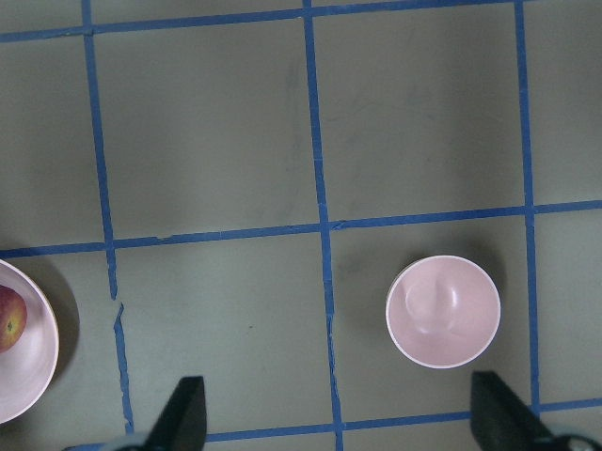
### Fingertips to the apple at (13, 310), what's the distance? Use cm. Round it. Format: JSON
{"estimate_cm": 43}

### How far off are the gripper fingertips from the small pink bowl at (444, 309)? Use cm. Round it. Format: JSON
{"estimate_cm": 38}

